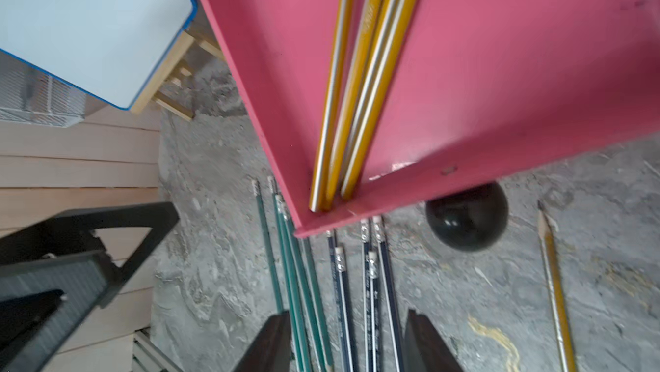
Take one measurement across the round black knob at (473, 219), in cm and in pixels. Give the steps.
True size ≈ 2.9 cm
Opposite edges: (433, 232), (508, 209)
Size in the image = sqrt((508 - 433)^2 + (232 - 209)^2) = 78 px
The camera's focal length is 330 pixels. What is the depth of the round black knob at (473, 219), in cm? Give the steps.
Distance = focal length * true size / size in the image = 330 * 2.9 / 78 = 12.3 cm
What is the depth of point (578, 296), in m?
0.188
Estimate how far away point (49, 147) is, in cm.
59.2
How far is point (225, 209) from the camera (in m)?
0.476
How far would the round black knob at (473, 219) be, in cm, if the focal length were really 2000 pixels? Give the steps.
Distance = focal length * true size / size in the image = 2000 * 2.9 / 78 = 74.4 cm
